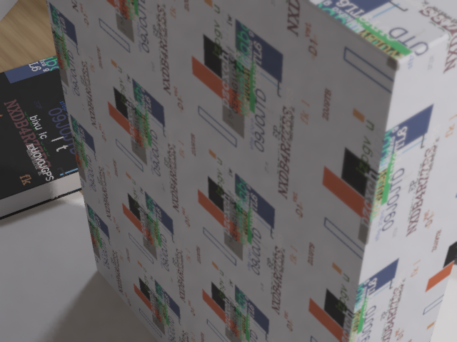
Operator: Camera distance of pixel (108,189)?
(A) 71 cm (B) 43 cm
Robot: B
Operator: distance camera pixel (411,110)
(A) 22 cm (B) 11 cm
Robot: A
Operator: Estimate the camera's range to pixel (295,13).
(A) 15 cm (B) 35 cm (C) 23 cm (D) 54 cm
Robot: C
